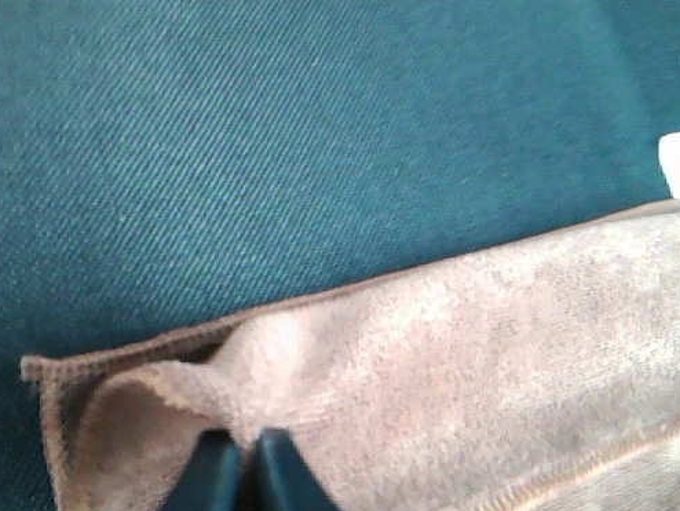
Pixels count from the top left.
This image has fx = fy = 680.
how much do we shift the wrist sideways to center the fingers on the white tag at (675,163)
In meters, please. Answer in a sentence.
The side offset from the fingertips to the white tag at (675,163) works out to 0.175 meters right.
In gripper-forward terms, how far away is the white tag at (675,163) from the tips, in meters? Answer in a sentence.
The approach depth from the fingertips to the white tag at (675,163) is about 0.171 meters.
